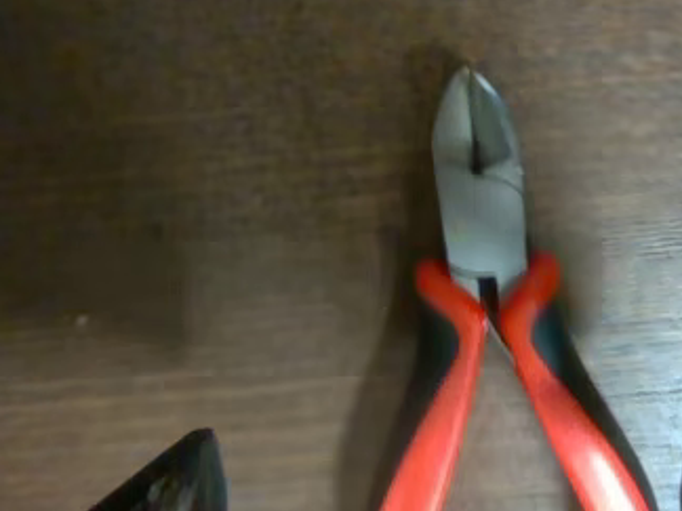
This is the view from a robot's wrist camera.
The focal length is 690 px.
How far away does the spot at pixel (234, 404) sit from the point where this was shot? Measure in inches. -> roughly 4.9 inches
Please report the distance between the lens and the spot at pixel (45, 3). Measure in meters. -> roughly 0.109 meters
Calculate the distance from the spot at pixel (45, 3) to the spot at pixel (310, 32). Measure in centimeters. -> roughly 4.0 centimeters
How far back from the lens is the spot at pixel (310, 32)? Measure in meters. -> roughly 0.104 meters
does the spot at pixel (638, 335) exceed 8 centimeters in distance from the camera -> yes
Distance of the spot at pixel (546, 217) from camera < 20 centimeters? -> yes
